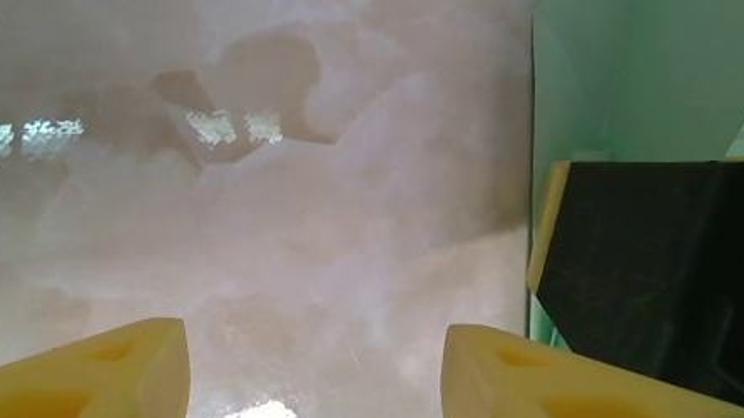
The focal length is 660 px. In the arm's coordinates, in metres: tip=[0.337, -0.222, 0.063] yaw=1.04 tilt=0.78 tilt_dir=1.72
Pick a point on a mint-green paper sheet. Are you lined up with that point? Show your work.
Mint-green paper sheet: at (669, 22)
Going straight down, the gripper lands at: (166, 282)
Gap right in the image ≈ 0.166 m
Gap up in the image ≈ 0.065 m
Image right, in the arm's axes = (cos(yaw), sin(yaw)) = (cos(1.04), sin(1.04)) = (0.506, 0.862)
Image up, in the arm's axes = (-sin(yaw), cos(yaw)) = (-0.862, 0.506)
Move = gap right × image right + gap up × image up = 0.166 × (0.506, 0.862) + 0.065 × (-0.862, 0.506) = (0.028, 0.176) m
Goal = tip + move = (0.337, -0.222) + (0.028, 0.176) = (0.365, -0.046) m
Distance to move = √(0.028² + 0.176²) = 0.178 m
Lined up (within 0.02 m)? 0.178 ≥ 0.02, so no
